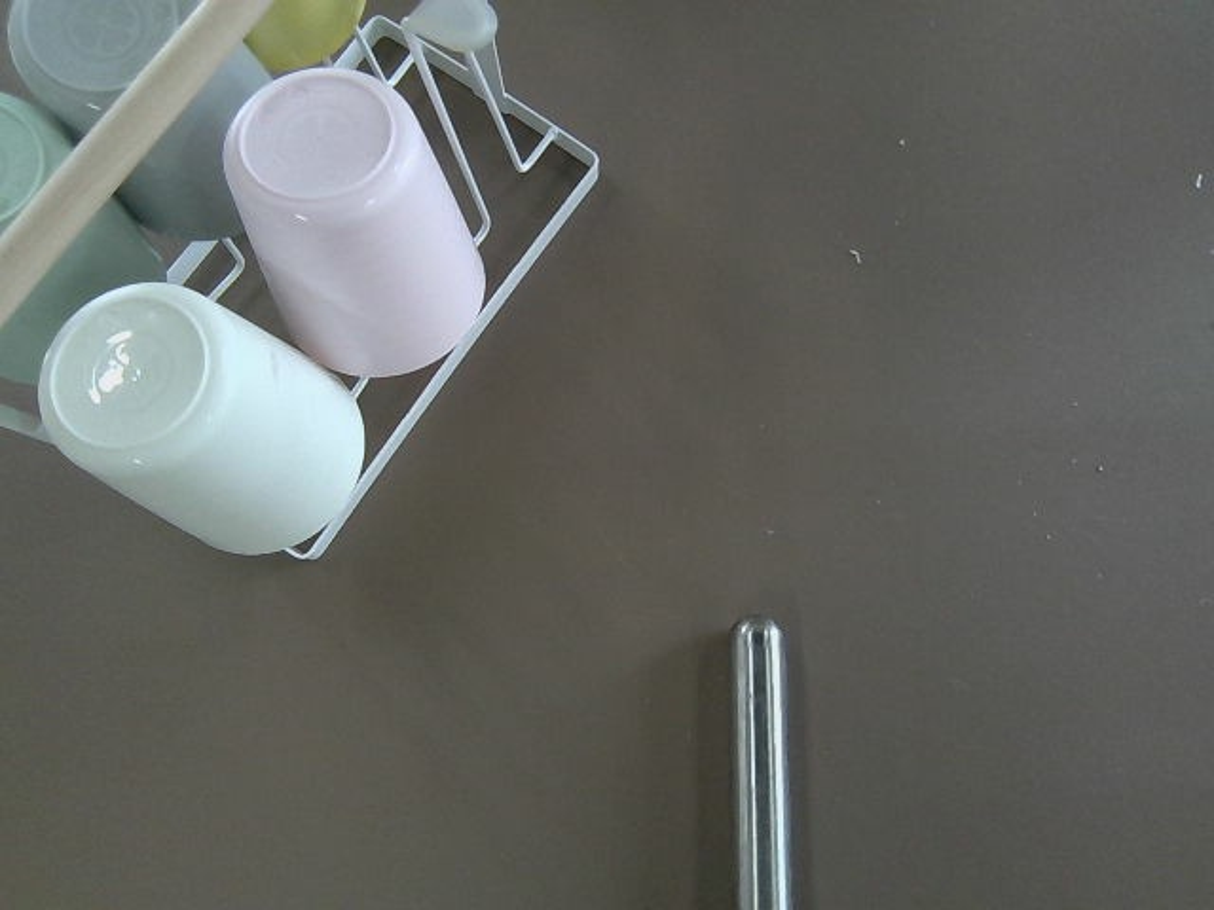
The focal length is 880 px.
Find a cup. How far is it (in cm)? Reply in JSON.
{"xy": [361, 237], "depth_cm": 26.1}
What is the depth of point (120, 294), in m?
0.247
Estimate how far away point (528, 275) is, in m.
0.420
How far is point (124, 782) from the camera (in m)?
0.381
